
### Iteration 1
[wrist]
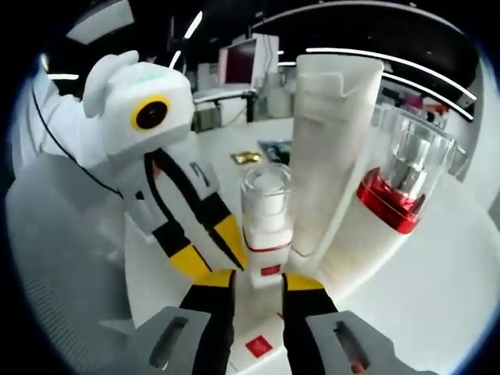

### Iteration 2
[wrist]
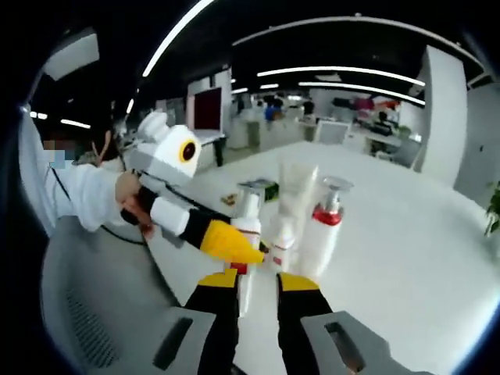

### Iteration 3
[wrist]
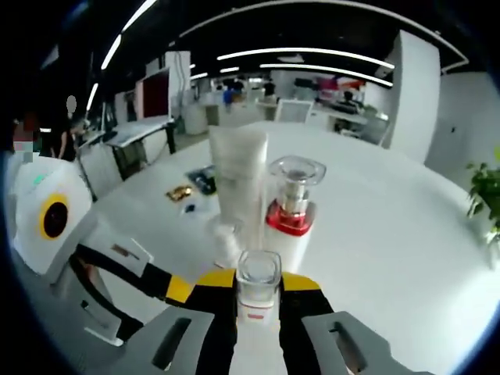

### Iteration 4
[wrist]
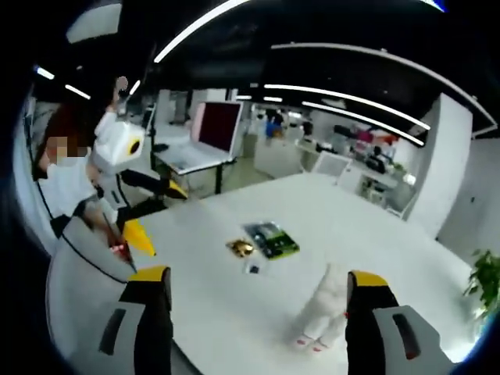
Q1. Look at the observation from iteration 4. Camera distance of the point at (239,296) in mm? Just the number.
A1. 297

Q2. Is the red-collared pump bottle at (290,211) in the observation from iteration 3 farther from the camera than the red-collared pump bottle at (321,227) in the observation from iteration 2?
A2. no

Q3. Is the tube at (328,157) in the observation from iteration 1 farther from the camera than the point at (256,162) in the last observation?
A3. no

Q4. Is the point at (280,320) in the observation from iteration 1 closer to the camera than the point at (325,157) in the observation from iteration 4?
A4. yes

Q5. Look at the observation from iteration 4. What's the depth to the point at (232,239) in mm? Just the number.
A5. 451

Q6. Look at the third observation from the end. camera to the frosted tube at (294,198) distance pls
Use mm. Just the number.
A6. 221

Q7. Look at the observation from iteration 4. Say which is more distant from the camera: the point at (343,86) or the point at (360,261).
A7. point at (343,86)

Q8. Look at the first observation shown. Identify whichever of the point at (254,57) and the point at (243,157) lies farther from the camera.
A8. point at (254,57)

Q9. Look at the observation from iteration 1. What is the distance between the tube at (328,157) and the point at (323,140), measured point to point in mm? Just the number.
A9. 10

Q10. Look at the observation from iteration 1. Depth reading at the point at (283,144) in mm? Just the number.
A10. 427

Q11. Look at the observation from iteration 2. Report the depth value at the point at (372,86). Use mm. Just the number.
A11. 3038

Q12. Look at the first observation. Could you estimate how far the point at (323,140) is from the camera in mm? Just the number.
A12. 86

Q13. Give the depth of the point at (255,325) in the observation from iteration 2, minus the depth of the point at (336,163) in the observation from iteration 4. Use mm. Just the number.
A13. -1593

